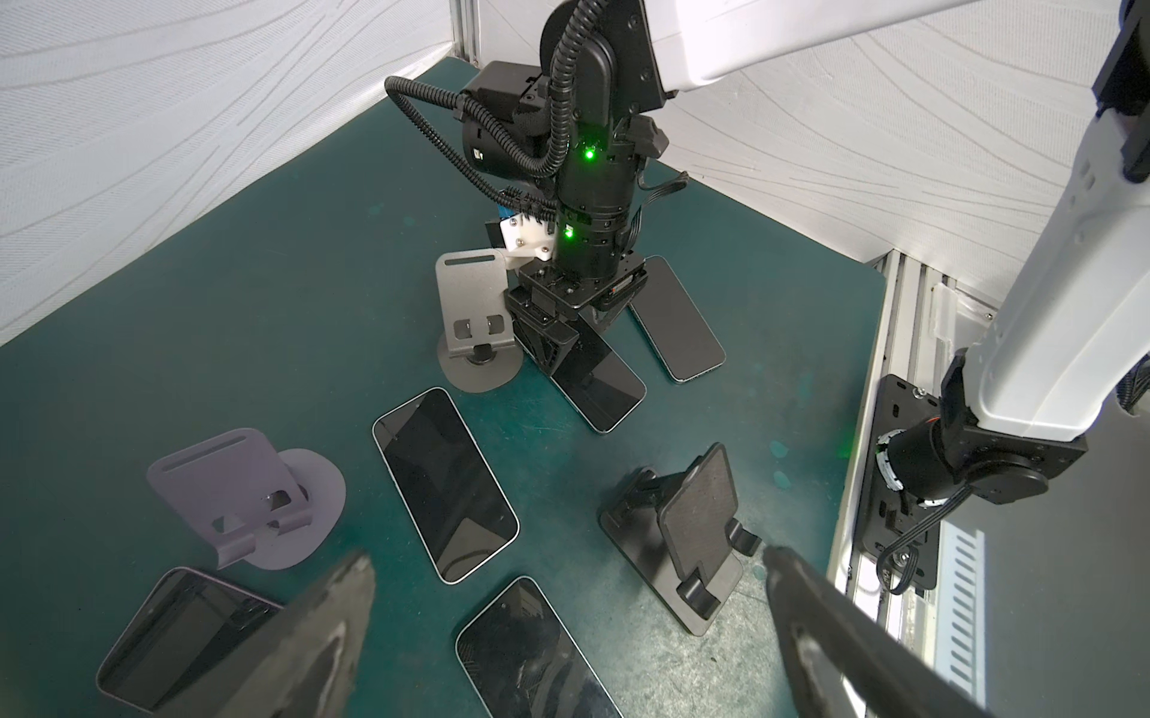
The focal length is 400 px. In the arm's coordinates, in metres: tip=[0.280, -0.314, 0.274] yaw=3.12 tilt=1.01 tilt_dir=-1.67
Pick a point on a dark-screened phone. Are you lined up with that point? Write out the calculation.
Dark-screened phone: pixel (598, 385)
Going straight down, the gripper lands at: (527, 593)
Error right in the picture ≈ 0.062 m
Error up in the picture ≈ 0.172 m
Picture right, in the arm's axes = (cos(yaw), sin(yaw)) = (cos(3.12), sin(3.12)) = (-1.000, 0.022)
Picture up, in the arm's axes = (-sin(yaw), cos(yaw)) = (-0.022, -1.000)
Move = error right × picture right + error up × picture up = 0.062 × (-1.000, 0.022) + 0.172 × (-0.022, -1.000) = (-0.066, -0.171) m
Goal = tip + move = (0.280, -0.314) + (-0.066, -0.171) = (0.214, -0.485) m
Length of the move = √((-0.066)² + (-0.171)²) = 0.183 m
Lined up (within 0.02 m)? 0.183 ≥ 0.02, so no
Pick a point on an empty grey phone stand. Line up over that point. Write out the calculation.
Empty grey phone stand: pixel (474, 312)
Going straight down, the gripper lands at: (527, 593)
Error right in the picture ≈ -0.059 m
Error up in the picture ≈ 0.195 m
Picture right, in the arm's axes = (cos(yaw), sin(yaw)) = (cos(3.12), sin(3.12)) = (-1.000, 0.022)
Picture up, in the arm's axes = (-sin(yaw), cos(yaw)) = (-0.022, -1.000)
Move = error right × picture right + error up × picture up = -0.059 × (-1.000, 0.022) + 0.195 × (-0.022, -1.000) = (0.055, -0.196) m
Goal = tip + move = (0.280, -0.314) + (0.055, -0.196) = (0.335, -0.510) m
Length of the move = √(0.055² + (-0.196)²) = 0.204 m
Lined up before moving (within 0.02 m)? 0.204 ≥ 0.02, so no
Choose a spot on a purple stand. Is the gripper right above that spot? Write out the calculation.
Purple stand: pixel (249, 491)
Going straight down, the gripper lands at: (527, 593)
Error right in the picture ≈ -0.185 m
Error up in the picture ≈ 0.052 m
Picture right, in the arm's axes = (cos(yaw), sin(yaw)) = (cos(3.12), sin(3.12)) = (-1.000, 0.022)
Picture up, in the arm's axes = (-sin(yaw), cos(yaw)) = (-0.022, -1.000)
Move = error right × picture right + error up × picture up = -0.185 × (-1.000, 0.022) + 0.052 × (-0.022, -1.000) = (0.184, -0.056) m
Goal = tip + move = (0.280, -0.314) + (0.184, -0.056) = (0.464, -0.370) m
Length of the move = √(0.184² + (-0.056)²) = 0.192 m
Lined up (within 0.02 m)? 0.192 ≥ 0.02, so no
